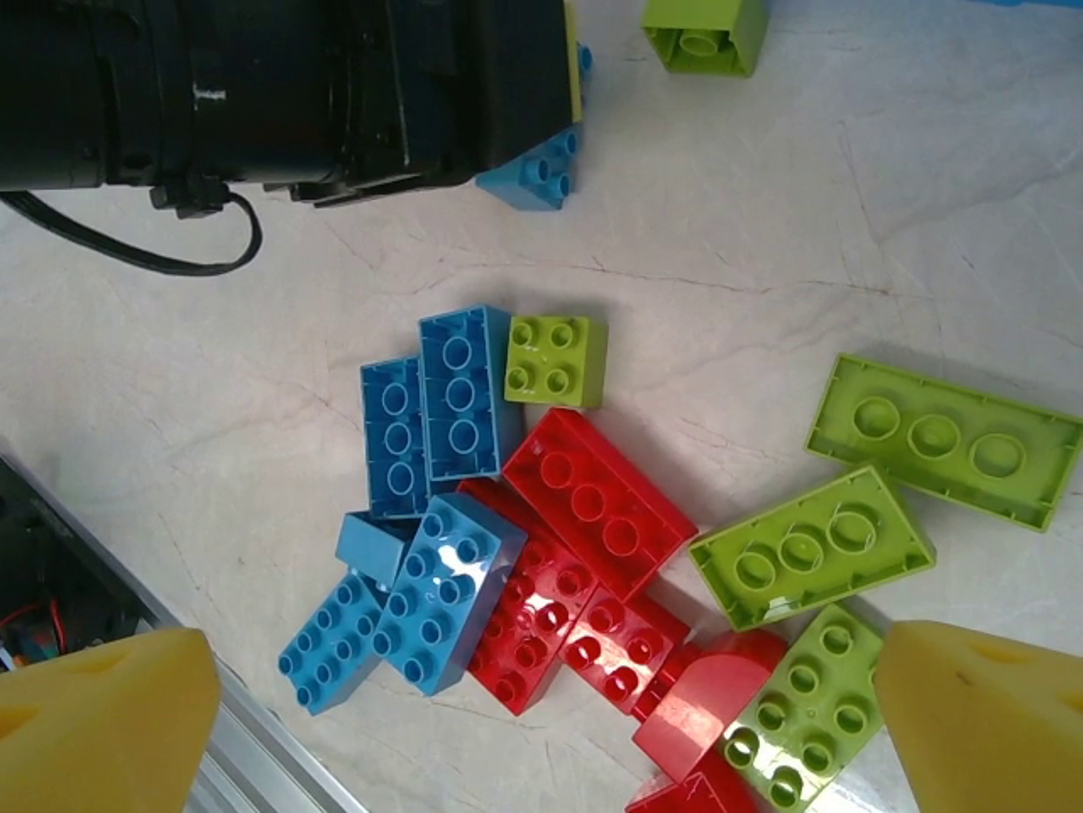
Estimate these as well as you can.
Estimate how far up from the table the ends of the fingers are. The fingertips are 14.7 centimetres off the table.
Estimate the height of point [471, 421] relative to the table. Measured up from the table, point [471, 421] is at 2.3 centimetres.
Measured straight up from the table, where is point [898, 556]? Point [898, 556] is 1.7 centimetres above the table.
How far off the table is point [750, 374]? Relative to the table, the height of point [750, 374] is 0.0 centimetres.
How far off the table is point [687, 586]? Relative to the table, the height of point [687, 586] is 0.0 centimetres.
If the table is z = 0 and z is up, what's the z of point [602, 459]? Measured up from the table, point [602, 459] is at 2.4 centimetres.
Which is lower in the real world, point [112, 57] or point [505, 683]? Of point [112, 57] and point [505, 683], point [505, 683] is lower.
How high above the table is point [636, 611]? Point [636, 611] is 1.7 centimetres above the table.
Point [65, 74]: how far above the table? Measured up from the table, point [65, 74] is at 16.2 centimetres.
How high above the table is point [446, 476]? Relative to the table, the height of point [446, 476] is 2.4 centimetres.
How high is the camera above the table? The lens's height over the table is 23.1 centimetres.
